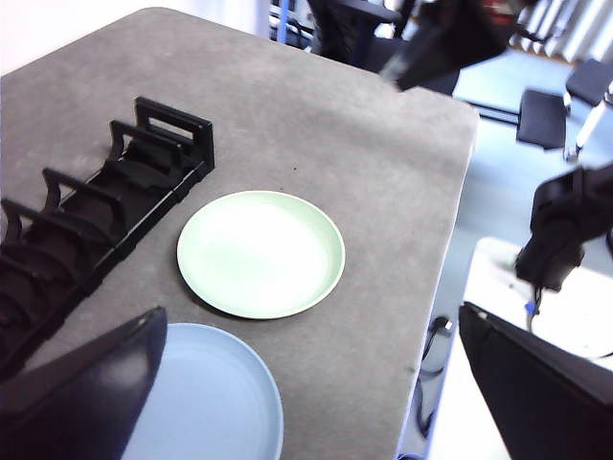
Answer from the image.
Laterally, the plate at x=261, y=254 lies away from the gripper tips by 3in left.
Counting only the direction the gripper points, the plate at x=261, y=254 is ahead of the jaw tips by 15in.
